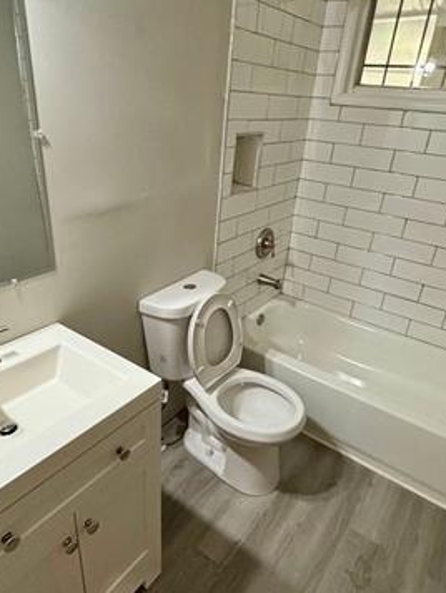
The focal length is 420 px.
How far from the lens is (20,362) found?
1.10 metres

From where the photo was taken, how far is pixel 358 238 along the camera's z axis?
2294 mm

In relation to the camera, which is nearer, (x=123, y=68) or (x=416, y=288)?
(x=123, y=68)

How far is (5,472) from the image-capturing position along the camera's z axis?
77 cm

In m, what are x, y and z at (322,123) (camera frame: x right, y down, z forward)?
(0.51, -0.90, 2.21)

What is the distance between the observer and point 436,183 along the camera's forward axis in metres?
2.01

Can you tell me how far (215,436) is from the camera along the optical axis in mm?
1734

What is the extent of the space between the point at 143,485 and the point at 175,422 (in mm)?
885

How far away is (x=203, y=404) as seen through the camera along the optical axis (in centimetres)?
164

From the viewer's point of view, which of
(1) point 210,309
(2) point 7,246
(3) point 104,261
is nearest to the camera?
(2) point 7,246

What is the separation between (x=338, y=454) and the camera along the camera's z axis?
1986 mm

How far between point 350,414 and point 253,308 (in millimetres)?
786

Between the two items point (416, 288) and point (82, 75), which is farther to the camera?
point (416, 288)

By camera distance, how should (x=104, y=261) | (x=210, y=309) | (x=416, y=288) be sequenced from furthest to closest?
(x=416, y=288) → (x=210, y=309) → (x=104, y=261)

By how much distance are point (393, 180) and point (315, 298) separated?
2.61 feet

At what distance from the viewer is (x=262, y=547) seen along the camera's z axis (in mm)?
1537

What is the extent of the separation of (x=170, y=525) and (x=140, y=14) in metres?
1.76

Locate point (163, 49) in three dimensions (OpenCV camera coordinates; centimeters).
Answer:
(-19, -80, 134)

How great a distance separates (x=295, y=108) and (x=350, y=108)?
0.92ft

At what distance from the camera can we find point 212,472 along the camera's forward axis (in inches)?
71.7

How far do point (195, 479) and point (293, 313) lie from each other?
1160 millimetres

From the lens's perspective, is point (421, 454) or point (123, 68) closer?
point (123, 68)

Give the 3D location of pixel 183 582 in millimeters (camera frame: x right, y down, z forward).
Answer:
(-135, 967, 1398)
